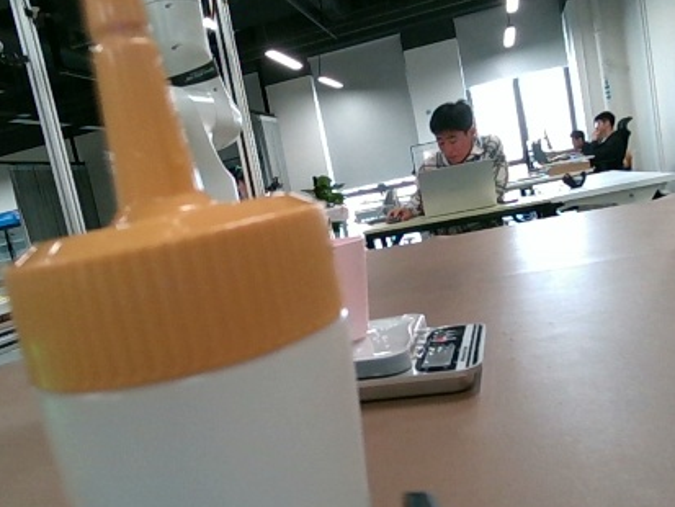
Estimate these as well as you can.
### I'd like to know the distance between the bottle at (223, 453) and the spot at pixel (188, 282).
27mm

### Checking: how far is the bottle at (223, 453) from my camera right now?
90mm

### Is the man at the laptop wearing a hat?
No, his dark hair is uncovered.

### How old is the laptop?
I can't tell the laptop's age from a photo.

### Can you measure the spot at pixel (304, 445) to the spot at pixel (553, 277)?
786mm

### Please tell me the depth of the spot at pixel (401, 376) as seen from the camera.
464mm

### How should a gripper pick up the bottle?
Grip it around its white body and keep it upright, rather than pulling on the narrow nozzle.

